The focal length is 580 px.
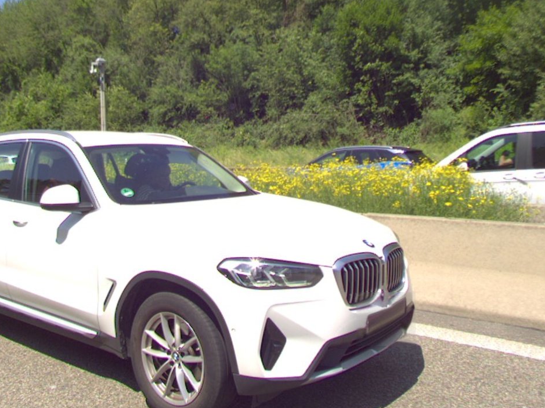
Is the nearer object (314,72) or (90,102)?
(314,72)

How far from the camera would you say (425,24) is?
34.2 metres

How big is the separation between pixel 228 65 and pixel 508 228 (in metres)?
39.5

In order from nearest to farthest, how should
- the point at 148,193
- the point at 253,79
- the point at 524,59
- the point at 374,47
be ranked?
the point at 148,193
the point at 524,59
the point at 374,47
the point at 253,79

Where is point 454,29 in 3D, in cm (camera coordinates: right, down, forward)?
(1211, -1143, 3937)

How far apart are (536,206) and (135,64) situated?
5342 cm

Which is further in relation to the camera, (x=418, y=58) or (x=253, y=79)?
(x=253, y=79)

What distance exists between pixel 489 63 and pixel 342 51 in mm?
9028

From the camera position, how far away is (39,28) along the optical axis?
70.3 m

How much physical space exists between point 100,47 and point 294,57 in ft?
89.9

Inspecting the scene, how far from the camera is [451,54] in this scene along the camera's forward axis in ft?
118

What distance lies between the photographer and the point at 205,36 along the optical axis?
46.2 m

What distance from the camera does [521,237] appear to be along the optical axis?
5227mm

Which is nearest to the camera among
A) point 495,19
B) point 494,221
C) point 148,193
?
point 148,193

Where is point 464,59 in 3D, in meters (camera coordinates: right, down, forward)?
(11.35, -8.44, 35.35)

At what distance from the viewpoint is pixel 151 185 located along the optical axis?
18.3 feet

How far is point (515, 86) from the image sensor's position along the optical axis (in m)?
33.6

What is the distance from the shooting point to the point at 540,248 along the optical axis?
5156 mm

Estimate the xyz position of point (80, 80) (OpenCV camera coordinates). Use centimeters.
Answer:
(-1861, -1158, 5395)

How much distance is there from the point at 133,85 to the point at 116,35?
19674 millimetres

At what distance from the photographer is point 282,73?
40.2 meters

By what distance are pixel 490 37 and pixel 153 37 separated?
119 ft

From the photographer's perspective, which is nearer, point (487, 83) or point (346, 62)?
point (487, 83)
